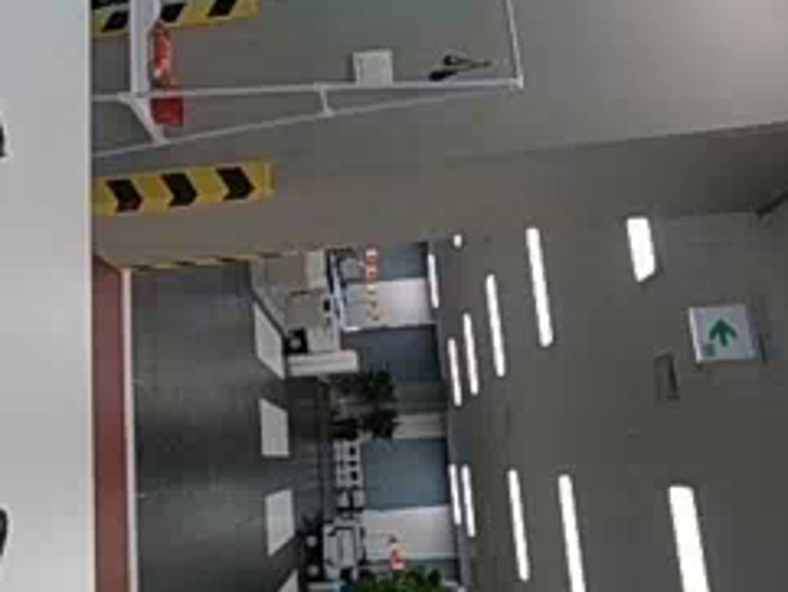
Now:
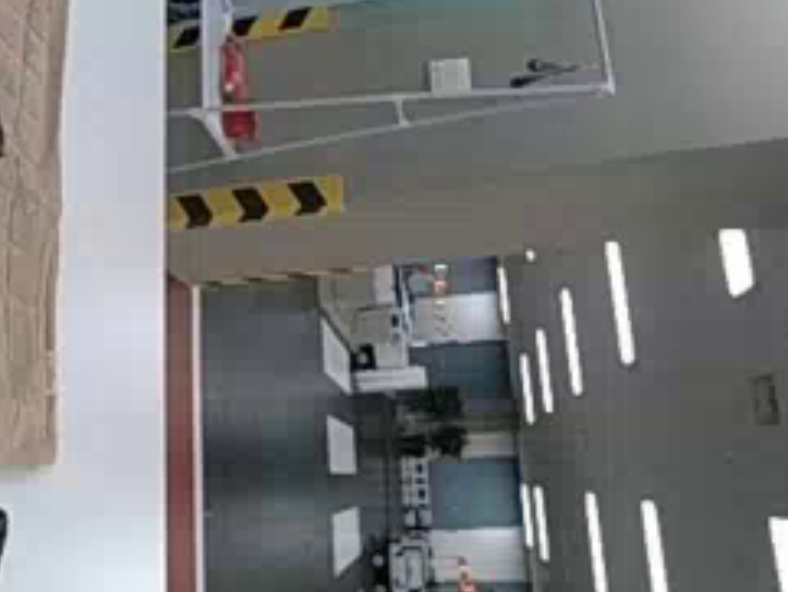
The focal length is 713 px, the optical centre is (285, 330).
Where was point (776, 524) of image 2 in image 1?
[674, 494]
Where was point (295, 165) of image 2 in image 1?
[224, 151]
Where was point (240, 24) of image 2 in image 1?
[168, 10]
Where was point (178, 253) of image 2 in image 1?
[106, 237]
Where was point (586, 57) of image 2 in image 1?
[498, 53]
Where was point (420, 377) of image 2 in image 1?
[352, 361]
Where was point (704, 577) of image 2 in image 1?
[614, 545]
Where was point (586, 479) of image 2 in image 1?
[509, 456]
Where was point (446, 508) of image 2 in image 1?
[377, 488]
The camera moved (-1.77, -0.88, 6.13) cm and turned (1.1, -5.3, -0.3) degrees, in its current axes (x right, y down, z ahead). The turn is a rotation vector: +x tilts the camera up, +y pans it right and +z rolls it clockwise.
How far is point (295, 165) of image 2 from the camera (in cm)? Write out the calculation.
In image 1: (224, 151)
Lens distortion: small
With the camera's turn undone = (224, 151) rotated by (-1.1, 5.3, 0.3) degrees = (291, 166)
Disparity in x = 291 - 295 = -4 px, too small to triangulate
Estimated depth ~ 226.7 cm
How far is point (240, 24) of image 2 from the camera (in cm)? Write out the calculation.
In image 1: (168, 10)
Lens distortion: small
With the camera's turn undone = (168, 10) rotated by (-1.1, 5.3, 0.3) degrees = (237, 29)
Disparity in y = 29 - 24 = 5 px, too small to triangulate
Estimated depth ~ 243.5 cm
